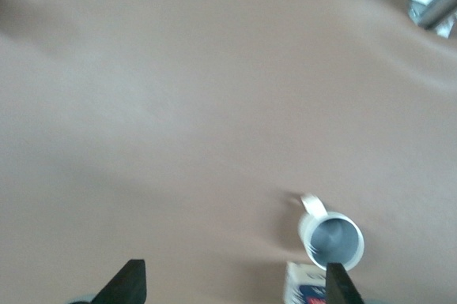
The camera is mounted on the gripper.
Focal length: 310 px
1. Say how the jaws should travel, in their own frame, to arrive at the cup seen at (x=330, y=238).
right: 0.142 metres / down: 0.102 metres / forward: 0.366 metres
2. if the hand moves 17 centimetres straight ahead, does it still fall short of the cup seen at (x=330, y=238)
yes
